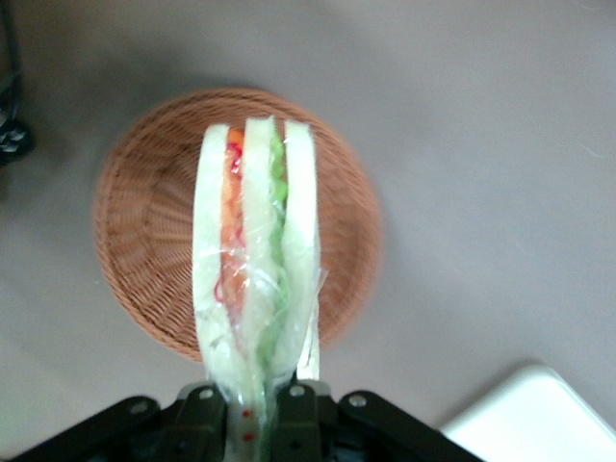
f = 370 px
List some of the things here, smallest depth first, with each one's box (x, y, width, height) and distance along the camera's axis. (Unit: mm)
brown wicker basket: [94, 89, 287, 272], 409 mm
white plastic object: [442, 365, 174, 97], 465 mm

